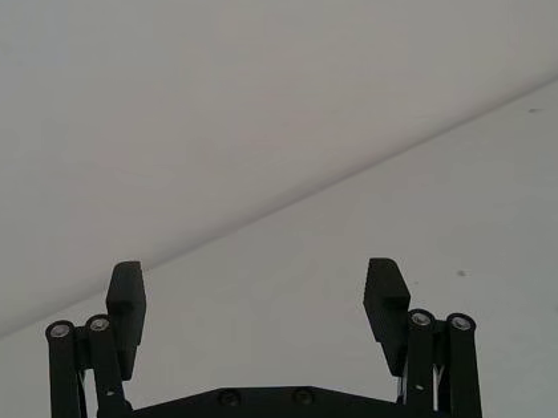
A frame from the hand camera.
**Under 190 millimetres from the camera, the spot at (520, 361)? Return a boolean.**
false

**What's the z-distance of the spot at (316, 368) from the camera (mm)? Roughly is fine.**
approx. 316 millimetres

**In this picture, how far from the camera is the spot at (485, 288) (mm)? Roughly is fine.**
approx. 343 millimetres

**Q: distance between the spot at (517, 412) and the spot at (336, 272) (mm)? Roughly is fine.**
approx. 155 millimetres

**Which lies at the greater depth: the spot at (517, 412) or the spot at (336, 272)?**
the spot at (336, 272)

